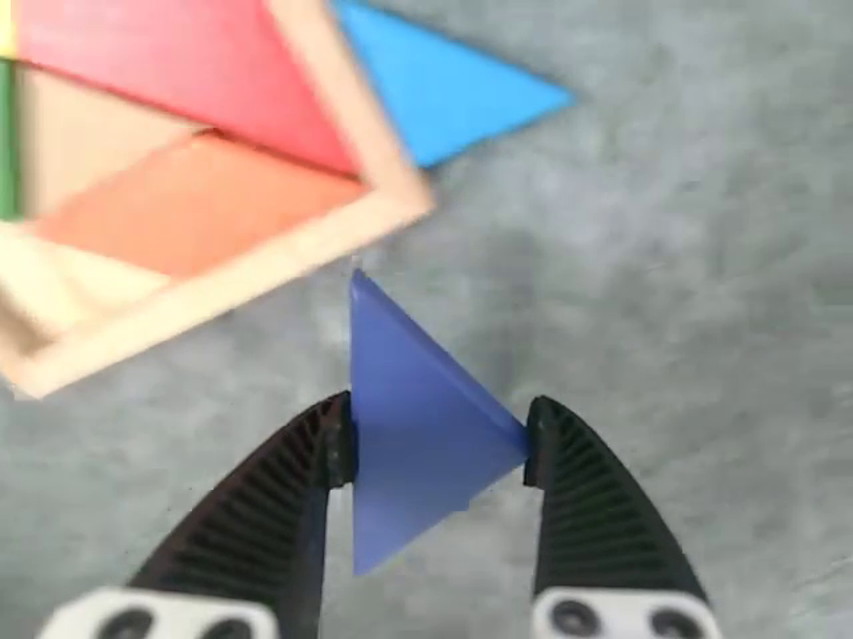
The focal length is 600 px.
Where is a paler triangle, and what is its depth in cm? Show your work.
Location: (447, 81)
Edges: (408, 152), (455, 42)
Apparent size = sqrt((455 - 408)^2 + (152 - 42)^2) = 120 px
True size ≈ 2.3 cm
Distance = focal length * true size / apparent size = 600 * 2.3 / 120 = 11.5 cm
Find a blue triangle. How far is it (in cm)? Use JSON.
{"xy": [400, 386], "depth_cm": 11.3}
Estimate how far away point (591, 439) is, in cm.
11.1
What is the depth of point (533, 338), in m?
0.154
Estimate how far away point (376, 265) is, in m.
0.146
